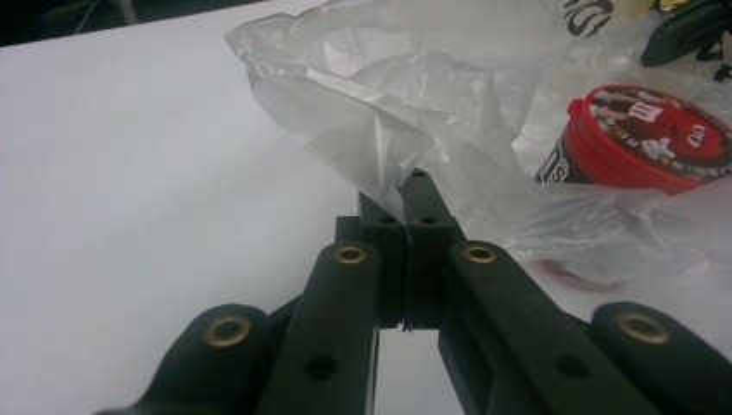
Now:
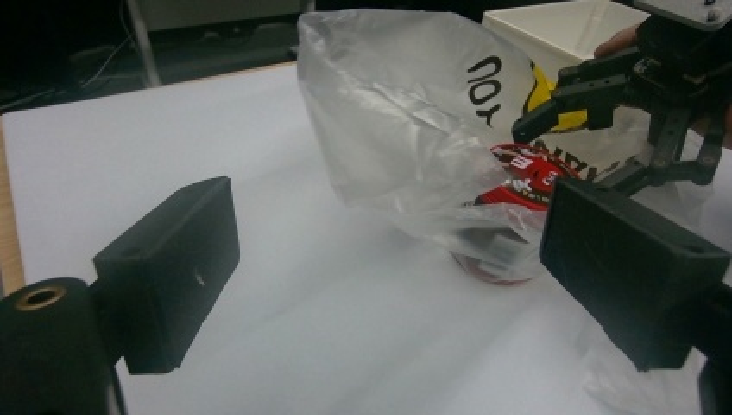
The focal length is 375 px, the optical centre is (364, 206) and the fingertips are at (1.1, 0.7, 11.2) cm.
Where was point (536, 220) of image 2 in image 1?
[677, 211]
